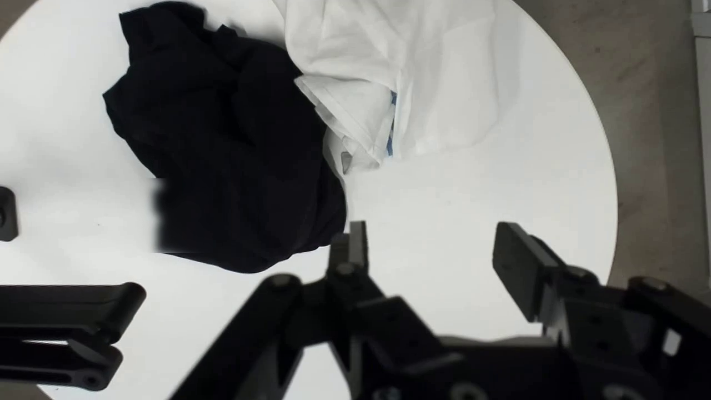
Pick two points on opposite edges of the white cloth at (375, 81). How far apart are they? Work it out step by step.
True size ≈ 22.1 cm
Endpoints: (298, 85), (494, 76)
Size in pixels = √((494 - 298)² + (85 - 76)²) = 196 px
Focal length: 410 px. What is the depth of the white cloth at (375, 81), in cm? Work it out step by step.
Depth = focal length · true size / size in pixels = 410 · 22.1 / 196 = 46.2 cm
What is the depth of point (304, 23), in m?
0.433
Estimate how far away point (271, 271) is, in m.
0.606
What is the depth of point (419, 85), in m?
0.468
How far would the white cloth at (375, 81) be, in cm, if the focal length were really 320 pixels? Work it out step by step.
Depth = focal length · true size / size in pixels = 320 · 22.1 / 196 = 36.1 cm
